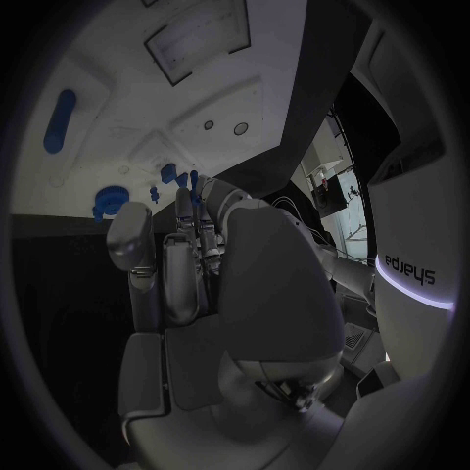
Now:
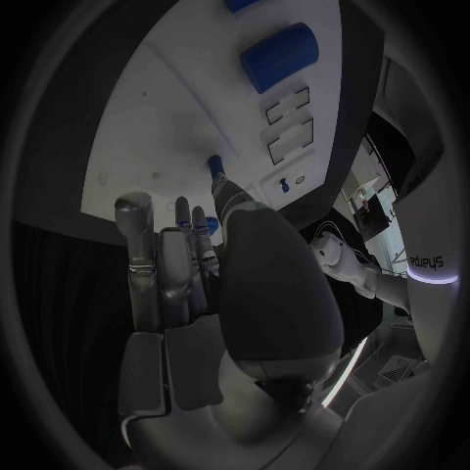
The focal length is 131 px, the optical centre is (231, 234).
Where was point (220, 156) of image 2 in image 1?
[77, 89]
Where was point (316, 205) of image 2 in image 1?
[271, 174]
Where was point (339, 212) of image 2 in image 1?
[296, 186]
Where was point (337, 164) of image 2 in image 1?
[300, 123]
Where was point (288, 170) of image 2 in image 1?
[218, 110]
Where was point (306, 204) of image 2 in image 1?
[258, 171]
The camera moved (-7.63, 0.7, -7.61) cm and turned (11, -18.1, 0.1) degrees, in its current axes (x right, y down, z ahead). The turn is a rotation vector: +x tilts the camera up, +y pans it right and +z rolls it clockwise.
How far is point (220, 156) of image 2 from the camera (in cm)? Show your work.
Match in image 1: (77, 89)
Lens distortion: too large to triangulate
Depth ≈ 14.8 cm
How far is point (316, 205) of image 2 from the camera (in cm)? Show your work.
Match in image 1: (271, 174)
Lens distortion: too large to triangulate
Depth ≈ 43.9 cm
